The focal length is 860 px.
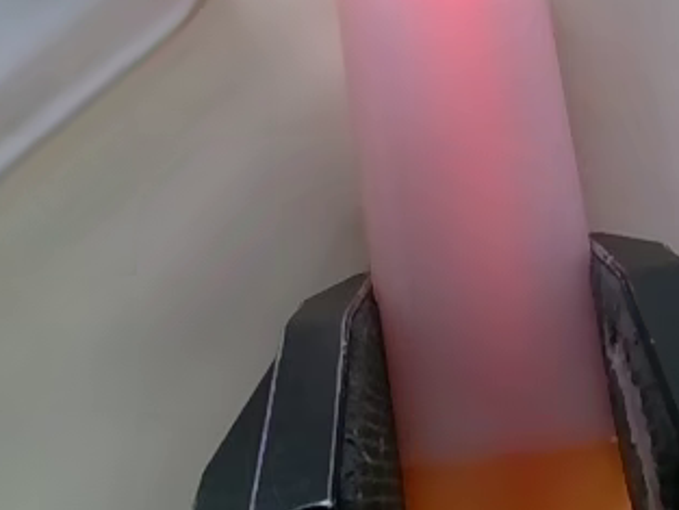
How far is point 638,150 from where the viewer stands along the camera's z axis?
10.3cm

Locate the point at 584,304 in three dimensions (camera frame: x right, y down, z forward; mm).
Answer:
(26, 5, 87)

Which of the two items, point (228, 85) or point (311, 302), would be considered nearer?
point (311, 302)

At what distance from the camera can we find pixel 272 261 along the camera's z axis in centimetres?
10.7

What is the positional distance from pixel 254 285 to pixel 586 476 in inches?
1.80

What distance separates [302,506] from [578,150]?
0.059m

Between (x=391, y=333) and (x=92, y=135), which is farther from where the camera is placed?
(x=92, y=135)

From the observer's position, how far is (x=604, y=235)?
9.2cm

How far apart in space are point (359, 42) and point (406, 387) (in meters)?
0.037

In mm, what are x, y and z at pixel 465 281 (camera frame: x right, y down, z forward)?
(13, 3, 87)

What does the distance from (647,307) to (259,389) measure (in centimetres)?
3.4

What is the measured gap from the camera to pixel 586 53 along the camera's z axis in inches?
4.15

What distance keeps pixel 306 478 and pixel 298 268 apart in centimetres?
4.3

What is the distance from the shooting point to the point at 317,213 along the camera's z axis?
107 mm

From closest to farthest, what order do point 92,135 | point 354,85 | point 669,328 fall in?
point 669,328 → point 354,85 → point 92,135

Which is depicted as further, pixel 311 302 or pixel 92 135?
pixel 92 135

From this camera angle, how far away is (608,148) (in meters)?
0.103

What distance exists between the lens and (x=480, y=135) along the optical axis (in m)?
0.089

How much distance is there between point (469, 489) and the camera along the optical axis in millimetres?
85

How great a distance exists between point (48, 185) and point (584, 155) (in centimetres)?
6.9

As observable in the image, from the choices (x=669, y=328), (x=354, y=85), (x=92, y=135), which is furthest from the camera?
(x=92, y=135)

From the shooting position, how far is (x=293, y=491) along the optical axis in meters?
0.065

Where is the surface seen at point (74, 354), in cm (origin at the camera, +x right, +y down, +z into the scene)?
(-3.3, 1.3, 11.1)
